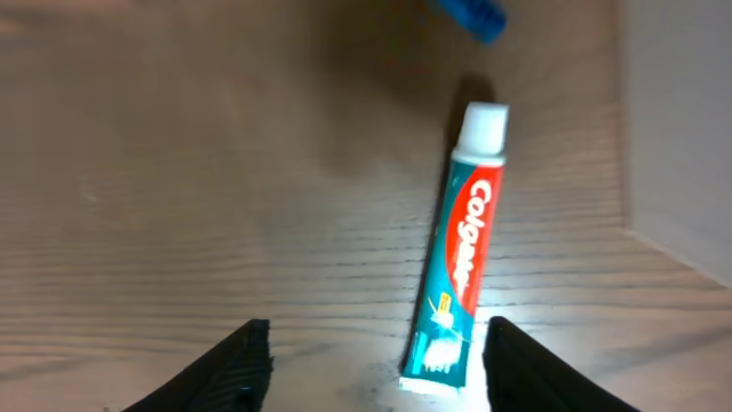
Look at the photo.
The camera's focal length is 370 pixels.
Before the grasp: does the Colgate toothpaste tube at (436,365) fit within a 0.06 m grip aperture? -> Yes
